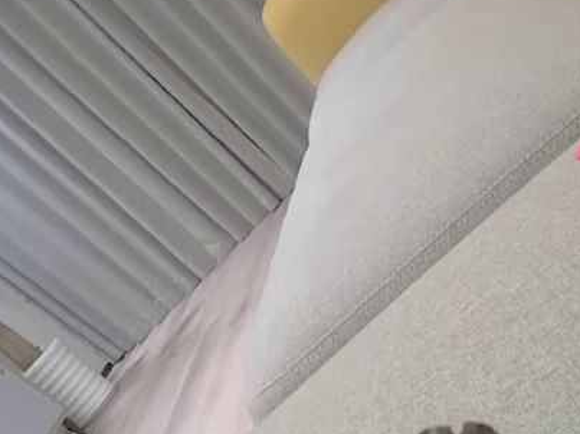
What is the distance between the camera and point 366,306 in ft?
2.05

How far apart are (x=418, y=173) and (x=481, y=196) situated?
0.10 m

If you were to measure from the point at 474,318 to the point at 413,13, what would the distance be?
1.63 m

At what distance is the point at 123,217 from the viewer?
399.3 cm

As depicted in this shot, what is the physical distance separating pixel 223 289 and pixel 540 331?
3.08 meters

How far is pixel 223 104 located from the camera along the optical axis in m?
3.79

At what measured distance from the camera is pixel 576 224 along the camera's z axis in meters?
0.31

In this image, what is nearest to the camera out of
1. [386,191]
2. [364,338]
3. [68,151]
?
[364,338]

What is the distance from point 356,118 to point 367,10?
5.680 ft

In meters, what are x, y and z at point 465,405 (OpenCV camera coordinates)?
(0.066, 0.071, 0.260)

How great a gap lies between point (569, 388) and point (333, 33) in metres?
2.71

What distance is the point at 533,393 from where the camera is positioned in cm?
23.4

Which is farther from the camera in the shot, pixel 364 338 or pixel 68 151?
pixel 68 151

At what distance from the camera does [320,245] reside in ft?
2.49

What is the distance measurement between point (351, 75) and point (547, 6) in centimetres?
106.0

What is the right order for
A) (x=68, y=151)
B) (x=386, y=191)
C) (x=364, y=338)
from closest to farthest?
1. (x=364, y=338)
2. (x=386, y=191)
3. (x=68, y=151)

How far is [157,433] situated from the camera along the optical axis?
2.34 metres

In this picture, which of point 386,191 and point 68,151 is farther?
point 68,151

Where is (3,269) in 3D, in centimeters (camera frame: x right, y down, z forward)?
(-146.9, 30.3, 413.4)

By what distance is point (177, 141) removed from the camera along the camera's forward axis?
3.86 metres

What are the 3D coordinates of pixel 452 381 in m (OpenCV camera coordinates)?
(0.065, 0.066, 0.282)

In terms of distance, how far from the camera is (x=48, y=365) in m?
3.41
